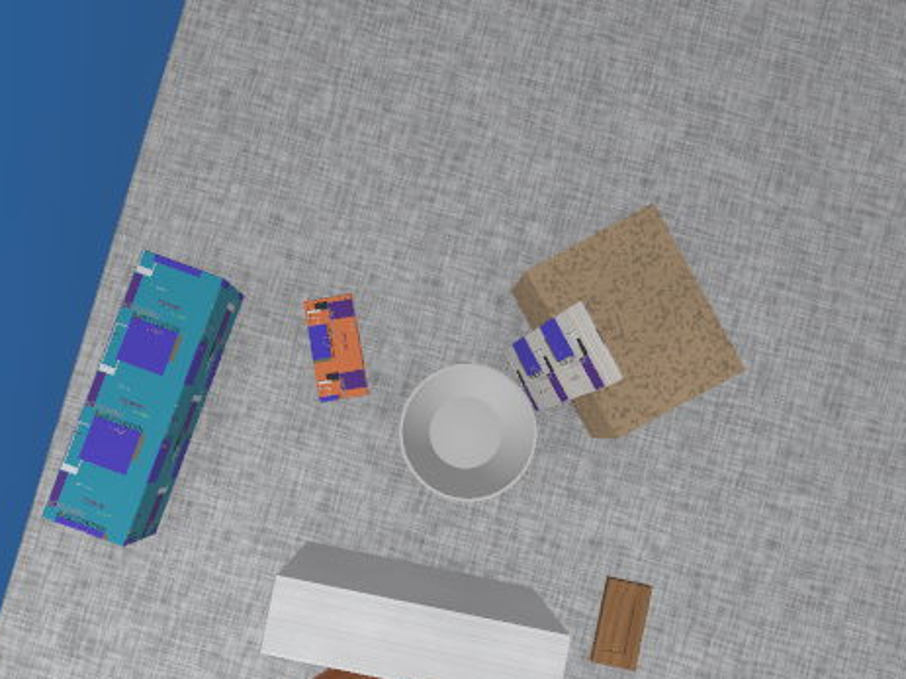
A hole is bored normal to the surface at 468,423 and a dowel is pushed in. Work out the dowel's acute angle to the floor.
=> 90°.
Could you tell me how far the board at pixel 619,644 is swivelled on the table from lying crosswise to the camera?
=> 78°.
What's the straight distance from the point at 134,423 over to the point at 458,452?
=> 238 mm.
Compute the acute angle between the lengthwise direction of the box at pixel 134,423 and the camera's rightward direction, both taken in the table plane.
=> 70°.
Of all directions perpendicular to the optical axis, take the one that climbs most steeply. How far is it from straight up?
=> 84°.
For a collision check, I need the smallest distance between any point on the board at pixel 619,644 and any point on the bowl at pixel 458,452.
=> 104 mm.
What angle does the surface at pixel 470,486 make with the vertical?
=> 36°.
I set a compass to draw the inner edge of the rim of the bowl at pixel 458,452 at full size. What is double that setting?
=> 96 mm.
